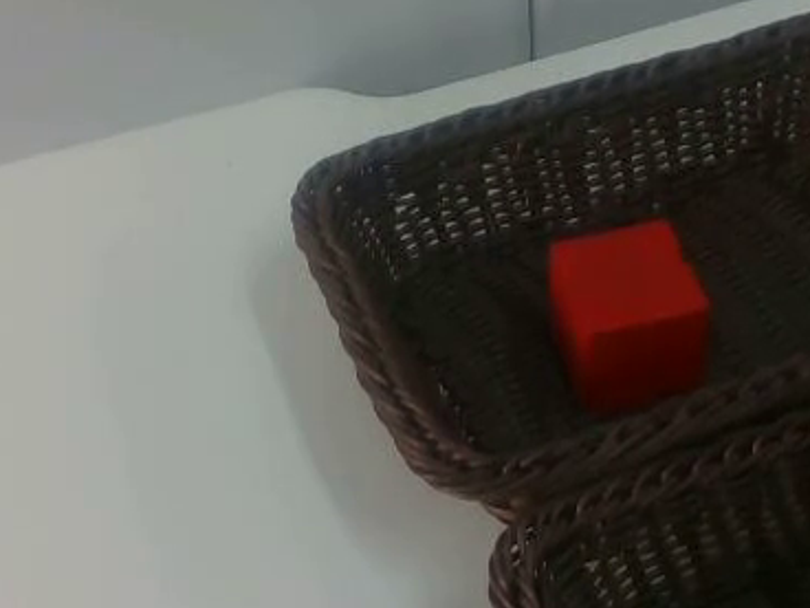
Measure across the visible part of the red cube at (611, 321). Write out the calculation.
True size ≈ 5.7 cm
Edge pixels: (558, 333), (707, 301)
Size in the image = √((707 - 558)² + (333 - 301)²) = 152 px
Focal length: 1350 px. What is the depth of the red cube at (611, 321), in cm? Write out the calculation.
Distance = focal length · true size / size in the image = 1350 · 5.7 / 152 = 50.6 cm
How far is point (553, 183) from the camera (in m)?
0.600
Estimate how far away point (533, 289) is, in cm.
58.8
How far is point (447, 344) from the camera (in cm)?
57.0
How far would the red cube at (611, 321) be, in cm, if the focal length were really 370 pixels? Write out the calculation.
Distance = focal length · true size / size in the image = 370 · 5.7 / 152 = 13.9 cm
